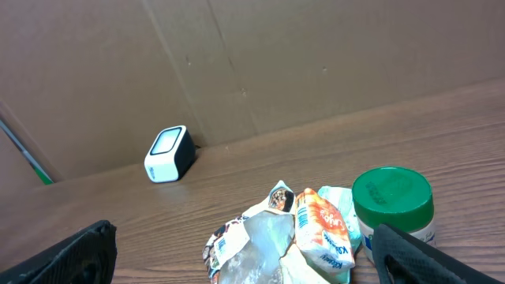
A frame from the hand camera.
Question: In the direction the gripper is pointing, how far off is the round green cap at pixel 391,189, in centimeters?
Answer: 12.2 centimeters

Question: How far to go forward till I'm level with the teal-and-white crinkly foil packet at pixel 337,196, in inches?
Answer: 7.5 inches

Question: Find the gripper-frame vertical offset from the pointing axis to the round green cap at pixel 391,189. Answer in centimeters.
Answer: down 6.6 centimeters

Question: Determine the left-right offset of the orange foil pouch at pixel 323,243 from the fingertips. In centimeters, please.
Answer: right 6.8 centimeters

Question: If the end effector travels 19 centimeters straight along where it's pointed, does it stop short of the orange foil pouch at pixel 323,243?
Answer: no

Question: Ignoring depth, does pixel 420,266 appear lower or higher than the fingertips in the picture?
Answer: lower

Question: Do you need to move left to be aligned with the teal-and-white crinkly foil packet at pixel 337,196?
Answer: no

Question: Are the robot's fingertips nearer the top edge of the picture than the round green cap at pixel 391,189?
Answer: no

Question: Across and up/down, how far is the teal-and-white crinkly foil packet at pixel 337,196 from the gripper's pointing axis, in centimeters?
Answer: right 10.7 centimeters; down 12.3 centimeters

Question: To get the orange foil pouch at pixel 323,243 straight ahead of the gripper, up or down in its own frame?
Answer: down

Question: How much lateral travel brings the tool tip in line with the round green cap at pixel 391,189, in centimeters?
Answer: right 12.8 centimeters

